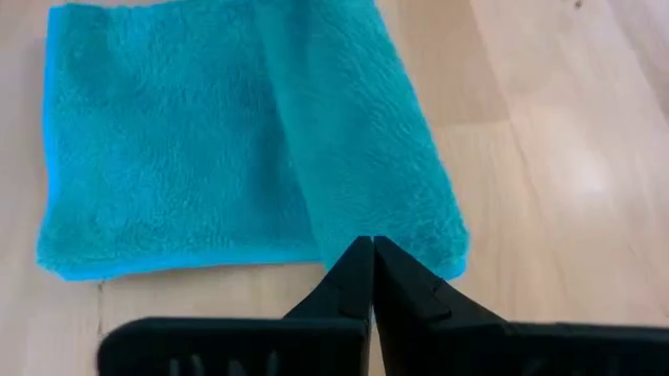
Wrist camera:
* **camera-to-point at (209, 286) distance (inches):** 6
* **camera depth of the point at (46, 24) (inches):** 7
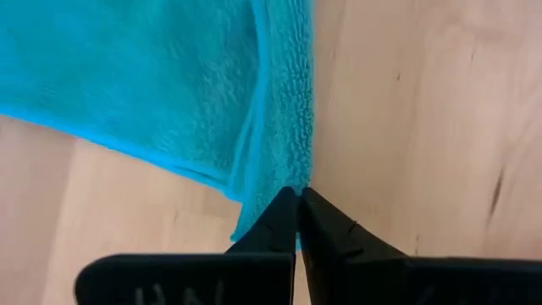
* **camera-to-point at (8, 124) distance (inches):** 6
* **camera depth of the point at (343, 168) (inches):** 6
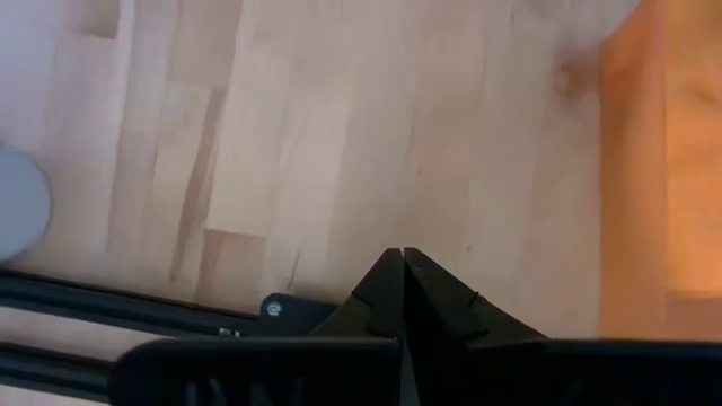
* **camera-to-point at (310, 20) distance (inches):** 11
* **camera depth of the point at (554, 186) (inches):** 10
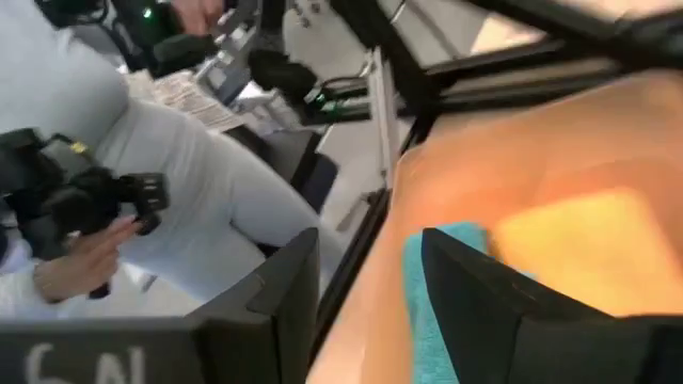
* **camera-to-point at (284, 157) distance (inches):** 48
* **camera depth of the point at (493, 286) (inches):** 3
